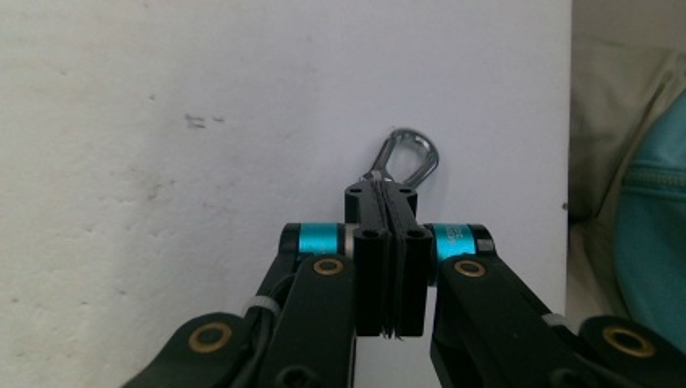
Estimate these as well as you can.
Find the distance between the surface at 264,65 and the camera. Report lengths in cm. 15.2 cm.
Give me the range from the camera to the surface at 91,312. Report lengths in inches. 5.2 in.
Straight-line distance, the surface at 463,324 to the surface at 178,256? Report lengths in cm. 11.5 cm.
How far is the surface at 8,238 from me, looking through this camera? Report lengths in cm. 13.4 cm.
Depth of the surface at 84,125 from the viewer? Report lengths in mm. 143 mm.
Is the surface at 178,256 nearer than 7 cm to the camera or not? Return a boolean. False
